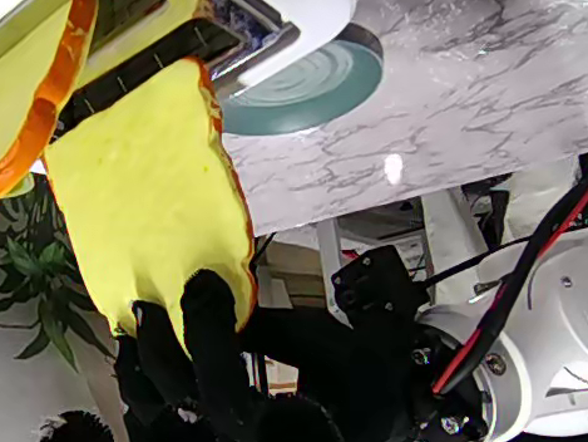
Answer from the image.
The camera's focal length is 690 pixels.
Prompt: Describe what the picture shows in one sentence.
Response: A black robotic hand holds a yellow bread slice with an orange-brown crust beside a marble-patterned counter, with a teal round dish, another similar slice and a leafy plant nearby.

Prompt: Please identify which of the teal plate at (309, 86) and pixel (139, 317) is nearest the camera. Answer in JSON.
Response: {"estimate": "pixel (139, 317)"}

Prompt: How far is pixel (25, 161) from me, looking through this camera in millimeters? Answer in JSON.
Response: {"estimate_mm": 240}

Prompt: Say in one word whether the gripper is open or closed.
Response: Closed

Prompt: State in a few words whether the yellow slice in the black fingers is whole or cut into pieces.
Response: Whole, in one piece

